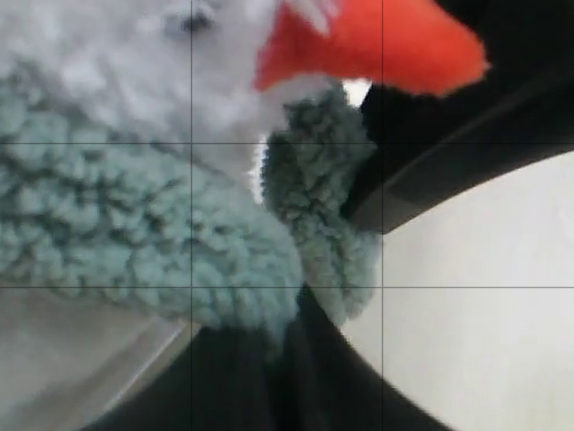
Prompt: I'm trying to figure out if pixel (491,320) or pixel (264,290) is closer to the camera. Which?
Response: pixel (264,290)

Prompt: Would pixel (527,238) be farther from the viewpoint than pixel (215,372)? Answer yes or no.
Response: Yes

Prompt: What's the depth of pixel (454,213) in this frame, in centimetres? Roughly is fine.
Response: 31

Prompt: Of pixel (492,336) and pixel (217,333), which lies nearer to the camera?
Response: pixel (217,333)

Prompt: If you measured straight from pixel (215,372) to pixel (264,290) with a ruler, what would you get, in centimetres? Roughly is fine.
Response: 2

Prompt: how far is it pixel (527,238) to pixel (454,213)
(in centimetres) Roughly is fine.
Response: 5

